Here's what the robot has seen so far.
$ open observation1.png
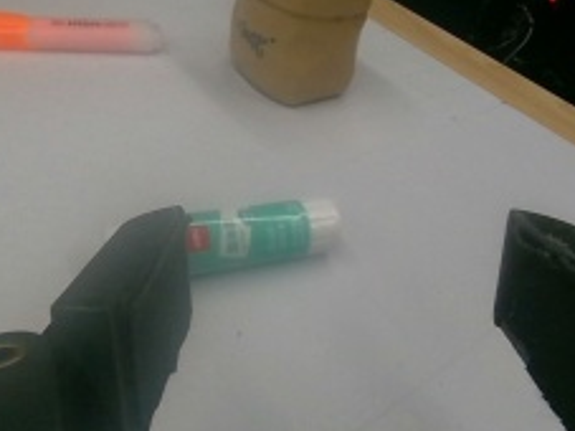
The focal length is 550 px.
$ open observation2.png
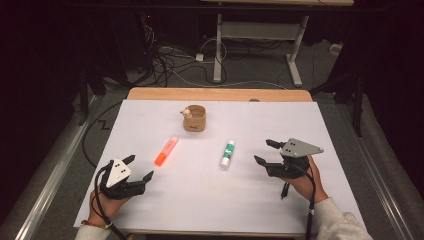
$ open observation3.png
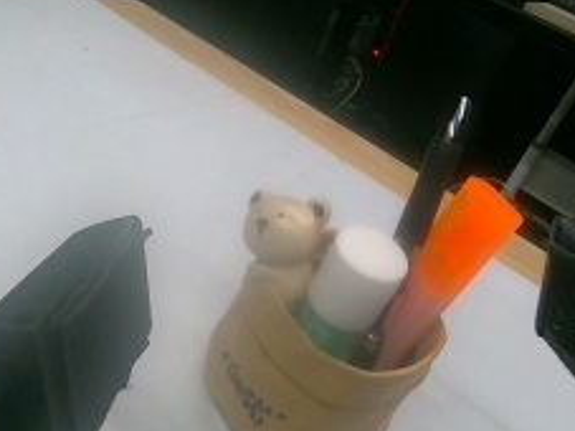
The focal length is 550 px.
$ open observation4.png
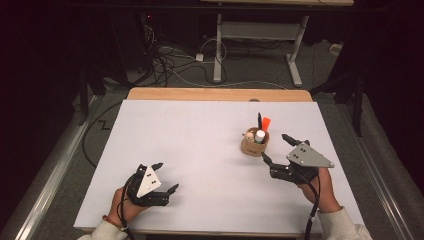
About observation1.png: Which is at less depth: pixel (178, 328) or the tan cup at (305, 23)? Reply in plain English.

Pixel (178, 328) is closer to the camera.

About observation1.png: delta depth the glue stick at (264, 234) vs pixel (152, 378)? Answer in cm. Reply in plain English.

Roughly 14.5 centimeters farther from the camera.

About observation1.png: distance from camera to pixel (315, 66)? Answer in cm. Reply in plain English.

Somewhere near 32.7 centimeters.

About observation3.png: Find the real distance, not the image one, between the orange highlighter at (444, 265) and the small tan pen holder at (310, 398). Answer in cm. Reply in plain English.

Roughly 6.6 centimeters in a straight line.

